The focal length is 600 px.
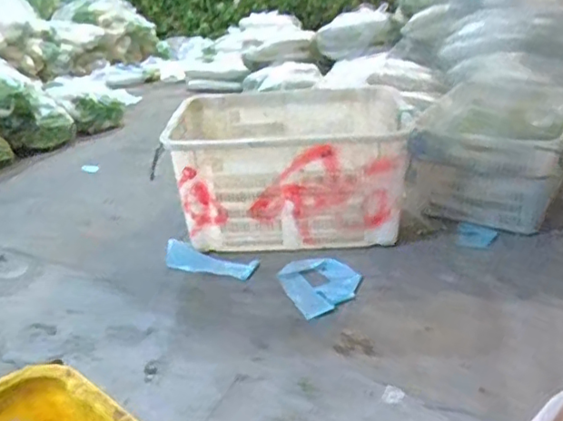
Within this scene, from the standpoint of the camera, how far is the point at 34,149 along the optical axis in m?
2.228

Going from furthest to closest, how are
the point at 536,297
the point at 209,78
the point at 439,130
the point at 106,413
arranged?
the point at 209,78
the point at 439,130
the point at 536,297
the point at 106,413

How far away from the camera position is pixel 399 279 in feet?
4.886

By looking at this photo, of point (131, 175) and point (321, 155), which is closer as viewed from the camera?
point (321, 155)

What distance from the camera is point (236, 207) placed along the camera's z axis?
5.002ft

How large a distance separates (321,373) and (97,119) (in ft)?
5.352

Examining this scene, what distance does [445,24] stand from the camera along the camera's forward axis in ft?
6.361

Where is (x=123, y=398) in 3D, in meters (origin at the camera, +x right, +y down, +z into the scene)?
(-0.320, 0.381, 1.216)

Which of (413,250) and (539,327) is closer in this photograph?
(539,327)

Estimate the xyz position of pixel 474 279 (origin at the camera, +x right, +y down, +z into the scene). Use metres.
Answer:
(0.456, 0.162, 1.422)

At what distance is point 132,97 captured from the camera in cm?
284.9

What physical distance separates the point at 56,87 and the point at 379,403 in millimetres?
1869

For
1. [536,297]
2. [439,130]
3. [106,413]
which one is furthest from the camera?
[439,130]

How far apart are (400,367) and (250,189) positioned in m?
0.567

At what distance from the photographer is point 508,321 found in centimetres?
131.5

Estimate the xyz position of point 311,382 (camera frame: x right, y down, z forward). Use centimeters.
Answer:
(6.0, 34.0, 118.7)

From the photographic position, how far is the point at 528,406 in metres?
1.080

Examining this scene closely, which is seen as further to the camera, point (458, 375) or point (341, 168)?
point (341, 168)

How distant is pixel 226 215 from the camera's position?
153.5cm

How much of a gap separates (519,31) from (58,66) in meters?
1.943

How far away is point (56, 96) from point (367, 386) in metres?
1.788

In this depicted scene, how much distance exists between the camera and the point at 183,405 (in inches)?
46.51

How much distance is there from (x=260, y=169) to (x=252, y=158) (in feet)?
0.118
